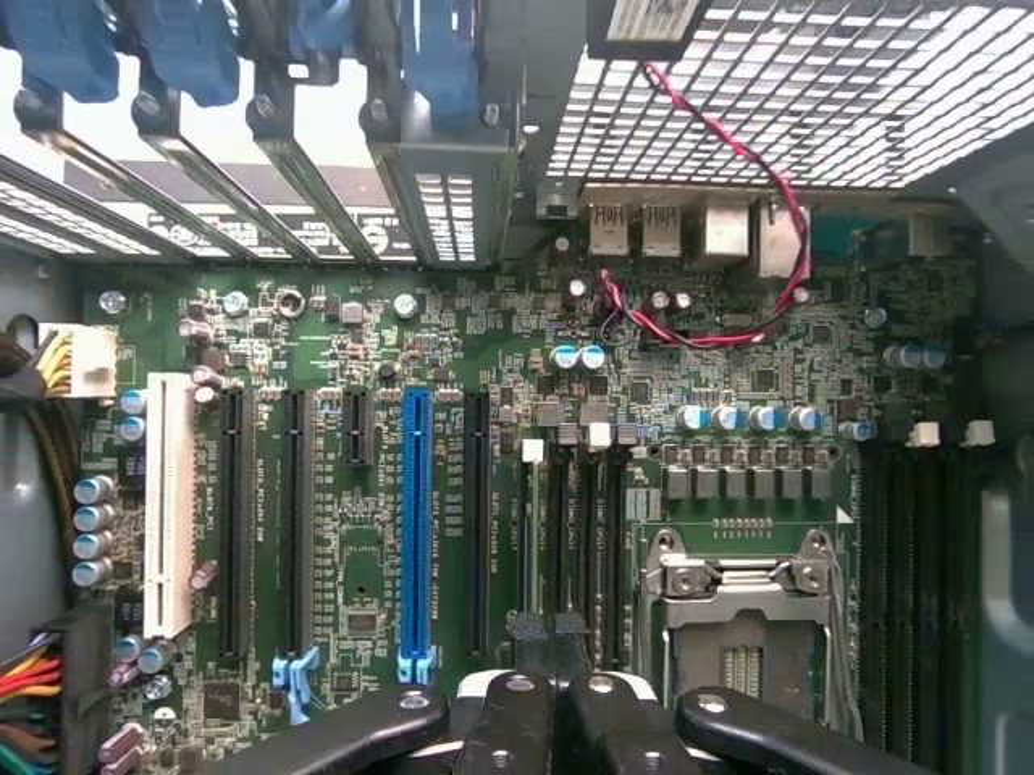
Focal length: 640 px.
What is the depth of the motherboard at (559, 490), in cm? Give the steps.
True size ~ 27.2 cm
Edges: (92, 515), (861, 474)
Apparent size = sqrt((861 - 92)**2 + (515 - 474)**2) = 770 px
Depth = focal length * true size / apparent size = 640 * 27.2 / 770 = 22.6 cm
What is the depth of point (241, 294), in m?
0.222
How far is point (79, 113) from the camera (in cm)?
11.4
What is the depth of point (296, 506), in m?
0.214
